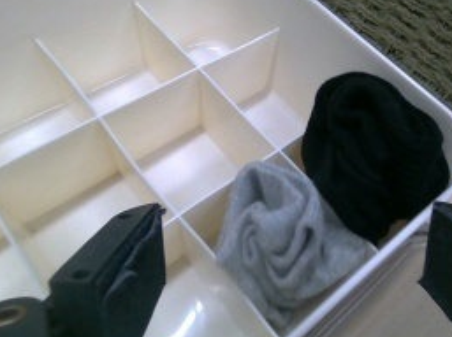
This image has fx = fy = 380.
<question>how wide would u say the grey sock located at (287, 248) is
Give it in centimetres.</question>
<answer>about 5.7cm</answer>
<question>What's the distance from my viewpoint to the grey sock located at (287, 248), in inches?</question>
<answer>about 5.4in</answer>
